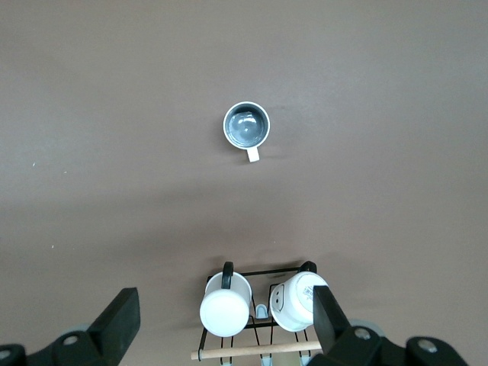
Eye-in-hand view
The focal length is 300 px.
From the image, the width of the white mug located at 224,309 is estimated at 7.8 centimetres.
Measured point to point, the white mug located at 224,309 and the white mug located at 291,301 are 11.6 centimetres apart.
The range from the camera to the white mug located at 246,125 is 58.7 centimetres.
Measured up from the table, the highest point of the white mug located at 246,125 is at 6.2 centimetres.
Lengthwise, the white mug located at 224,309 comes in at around 11.9 centimetres.
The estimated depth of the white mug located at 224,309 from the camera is 50.3 centimetres.
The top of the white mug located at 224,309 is 15.7 centimetres above the table.
